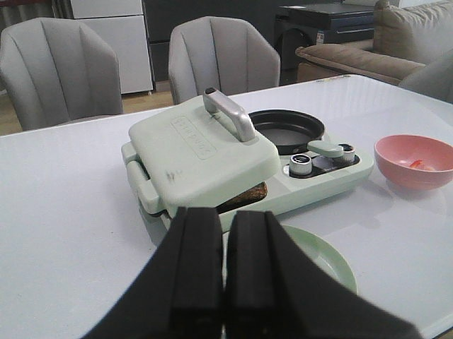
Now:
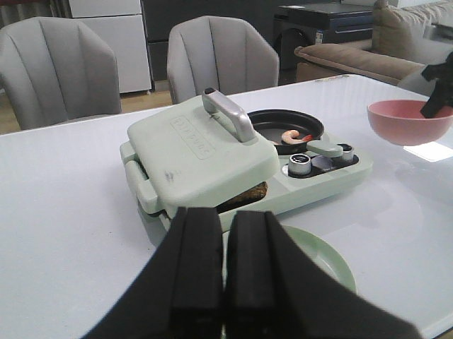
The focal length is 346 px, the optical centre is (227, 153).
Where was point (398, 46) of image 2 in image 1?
[399, 46]
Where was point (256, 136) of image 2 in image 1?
[257, 136]
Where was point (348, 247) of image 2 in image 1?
[349, 247]
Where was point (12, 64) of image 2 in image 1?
[14, 65]
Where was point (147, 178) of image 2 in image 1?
[148, 178]
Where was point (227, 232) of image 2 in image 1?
[227, 232]
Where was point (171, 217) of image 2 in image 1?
[172, 217]
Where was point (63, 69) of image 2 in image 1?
[64, 70]
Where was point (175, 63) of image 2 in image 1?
[177, 64]
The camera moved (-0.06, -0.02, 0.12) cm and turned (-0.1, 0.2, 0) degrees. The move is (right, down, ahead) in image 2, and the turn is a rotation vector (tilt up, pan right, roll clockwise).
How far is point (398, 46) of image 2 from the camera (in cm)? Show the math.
Same point in image 1: (399, 46)
Lens distortion: small
Corrected for the turn = (399, 46) rotated by (0.1, -0.2, 0) degrees = (398, 46)
Disparity in x = 398 - 398 = 0 px, too small to triangulate
Depth ≈ 188.6 cm
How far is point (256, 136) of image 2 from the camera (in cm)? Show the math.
Same point in image 1: (257, 136)
Lens distortion: small
Corrected for the turn = (257, 136) rotated by (0.1, -0.2, 0) degrees = (256, 135)
Disparity in y = 135 - 136 = -1 px, too small to triangulate
Depth ≈ 48.2 cm
